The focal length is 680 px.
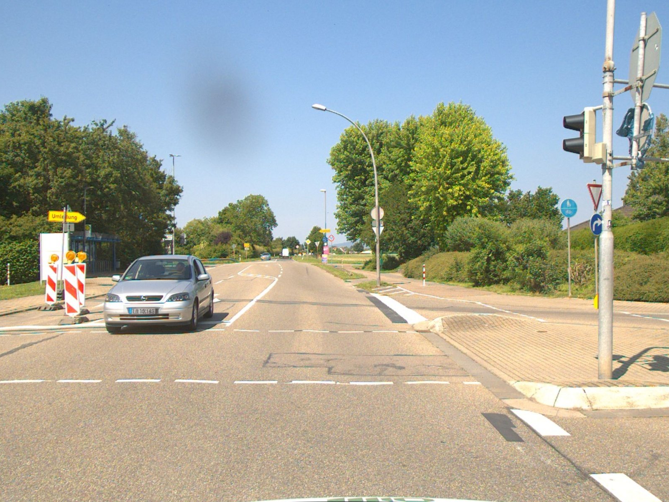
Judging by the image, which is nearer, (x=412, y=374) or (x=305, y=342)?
(x=412, y=374)

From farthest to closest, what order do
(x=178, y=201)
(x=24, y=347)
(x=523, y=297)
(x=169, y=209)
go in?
(x=169, y=209), (x=178, y=201), (x=523, y=297), (x=24, y=347)

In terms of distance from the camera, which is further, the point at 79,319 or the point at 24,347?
the point at 79,319

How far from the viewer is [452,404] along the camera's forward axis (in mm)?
6781

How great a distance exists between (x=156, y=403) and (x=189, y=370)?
71.0 inches

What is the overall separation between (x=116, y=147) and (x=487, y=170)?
28370 mm

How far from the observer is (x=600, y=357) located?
9.80m

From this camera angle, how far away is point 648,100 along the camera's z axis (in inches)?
289

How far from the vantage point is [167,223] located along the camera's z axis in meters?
66.2

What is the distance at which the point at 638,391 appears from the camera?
22.8ft

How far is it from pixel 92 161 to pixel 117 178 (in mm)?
2400

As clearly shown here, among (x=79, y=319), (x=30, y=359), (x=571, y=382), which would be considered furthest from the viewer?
(x=79, y=319)

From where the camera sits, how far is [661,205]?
34.0 metres

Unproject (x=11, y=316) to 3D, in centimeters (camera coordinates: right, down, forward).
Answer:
(-864, 166, 1825)

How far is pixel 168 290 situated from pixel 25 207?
110ft

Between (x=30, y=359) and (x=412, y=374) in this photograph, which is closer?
(x=412, y=374)

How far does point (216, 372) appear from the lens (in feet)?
27.6

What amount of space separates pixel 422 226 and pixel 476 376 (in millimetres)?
49506

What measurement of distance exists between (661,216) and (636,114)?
28074 mm

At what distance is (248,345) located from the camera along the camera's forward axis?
36.1ft

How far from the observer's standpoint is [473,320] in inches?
550

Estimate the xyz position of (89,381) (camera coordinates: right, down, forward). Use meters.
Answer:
(-2.84, 1.44, 7.88)

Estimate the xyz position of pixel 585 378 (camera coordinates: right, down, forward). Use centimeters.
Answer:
(294, 142, 789)
